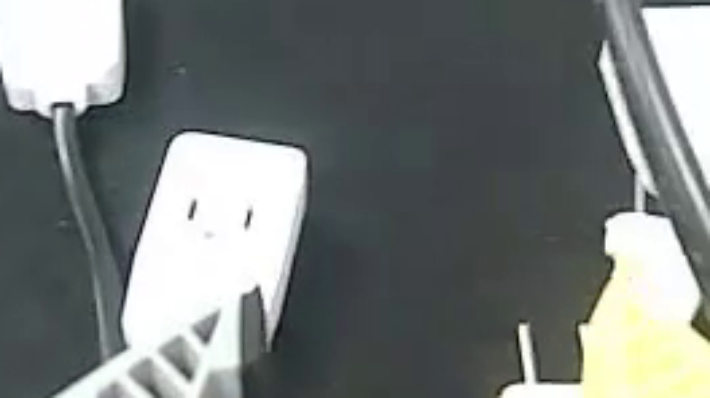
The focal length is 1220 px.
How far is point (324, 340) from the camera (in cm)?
25.7
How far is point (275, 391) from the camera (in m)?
0.248
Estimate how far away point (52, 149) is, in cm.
29.3
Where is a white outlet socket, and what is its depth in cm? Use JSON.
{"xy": [219, 224], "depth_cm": 25.5}
